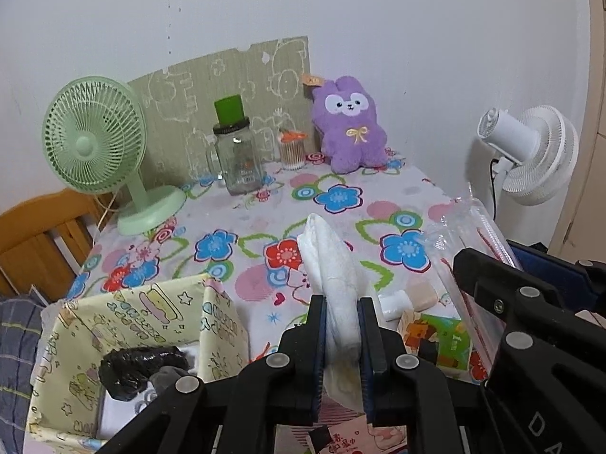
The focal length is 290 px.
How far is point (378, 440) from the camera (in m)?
0.181
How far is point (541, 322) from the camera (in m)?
0.064
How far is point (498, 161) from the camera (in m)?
0.660
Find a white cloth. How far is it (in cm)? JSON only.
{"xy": [336, 274], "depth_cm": 12.4}
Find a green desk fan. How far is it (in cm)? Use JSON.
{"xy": [95, 131], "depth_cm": 32.0}
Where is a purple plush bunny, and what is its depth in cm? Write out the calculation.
Pixel: (344, 113)
Opposite edges: (321, 133), (376, 116)
Size in pixels = √((376 − 321)² + (133 − 116)²) = 58 px
Actual size ≈ 11.7 cm
Distance from the camera = focal length × actual size / size in pixels = 290 × 11.7 / 58 = 58.5 cm
